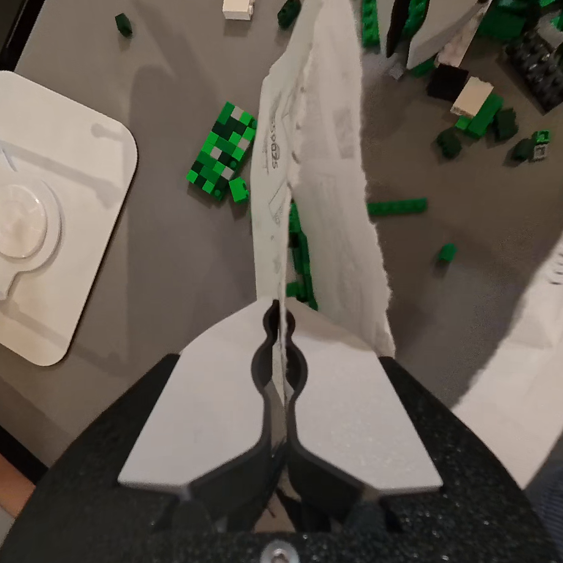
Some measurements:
Please report the distance between the lens and the white base plate at [33, 219]. I need it in cm. -> 29.9 cm
How much further away from here is point [184, 360] than point [390, 526] in cm? -> 3.7 cm
What's the z-distance of point [25, 88] from the camera in cm? -> 31.3 cm
Given 20 cm, is point [83, 383] nearer the camera than that? -> No
i need the depth for point [411, 166]
I need it in cm. -> 25.3 cm
